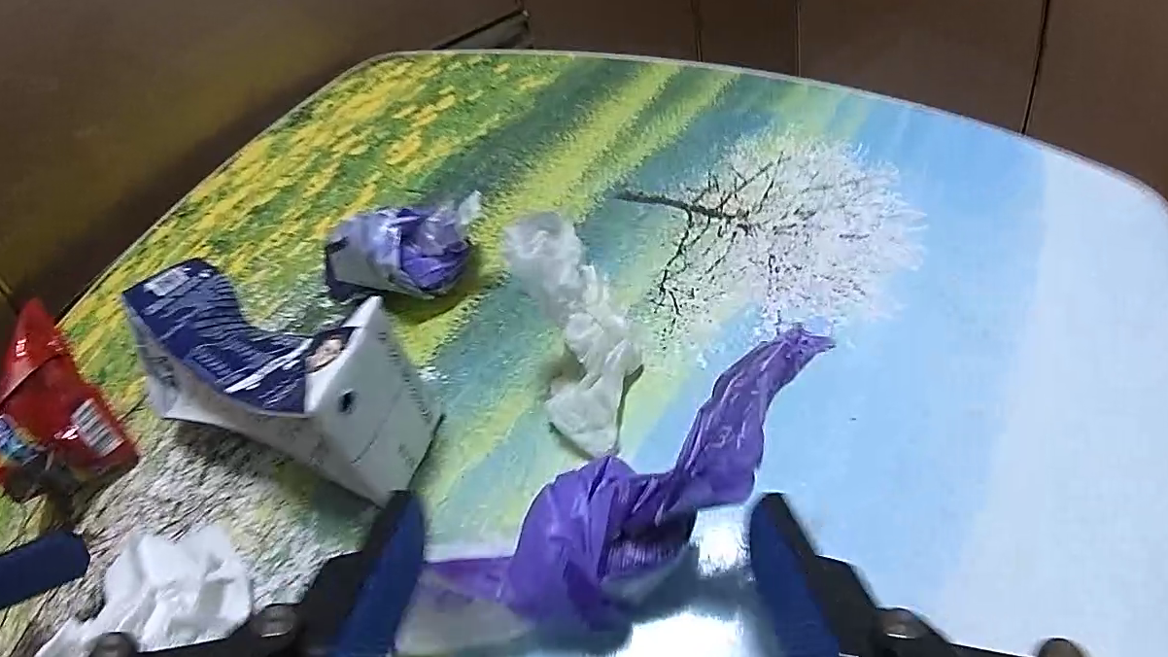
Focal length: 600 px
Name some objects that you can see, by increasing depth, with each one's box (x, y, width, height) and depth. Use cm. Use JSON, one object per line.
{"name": "crumpled purple wrapper", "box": [399, 326, 434, 329], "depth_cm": 11.9}
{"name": "white blue carton", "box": [123, 259, 316, 244], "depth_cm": 13.7}
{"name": "crumpled white tissue", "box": [503, 213, 140, 243], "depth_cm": 15.9}
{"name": "purple plastic bag", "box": [325, 193, 155, 108], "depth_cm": 20.8}

